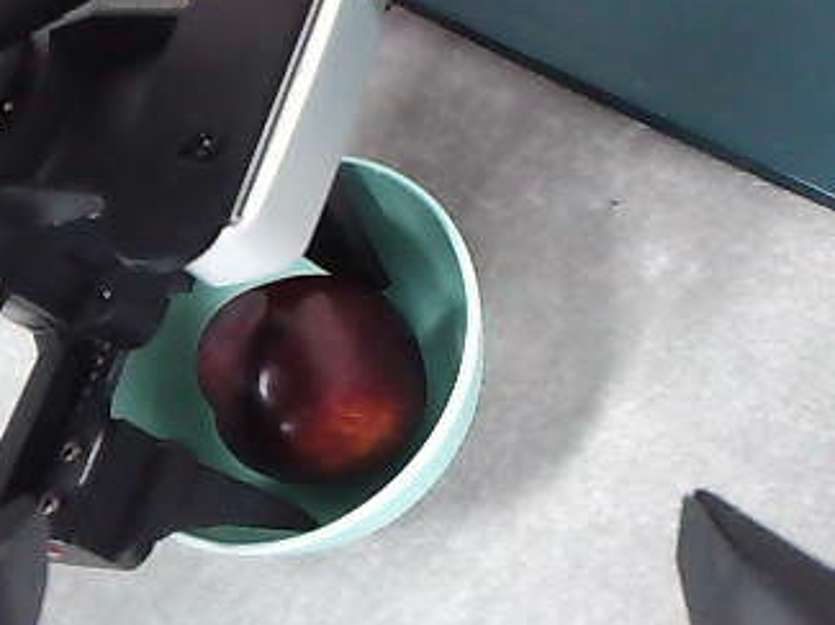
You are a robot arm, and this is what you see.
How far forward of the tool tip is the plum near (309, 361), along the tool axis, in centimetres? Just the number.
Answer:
17.7
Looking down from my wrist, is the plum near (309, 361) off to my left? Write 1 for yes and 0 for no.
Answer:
1
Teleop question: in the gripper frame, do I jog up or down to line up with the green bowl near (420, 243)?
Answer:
down
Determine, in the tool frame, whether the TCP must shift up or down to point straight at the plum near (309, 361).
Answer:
down
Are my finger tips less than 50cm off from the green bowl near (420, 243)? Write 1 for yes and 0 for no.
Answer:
1
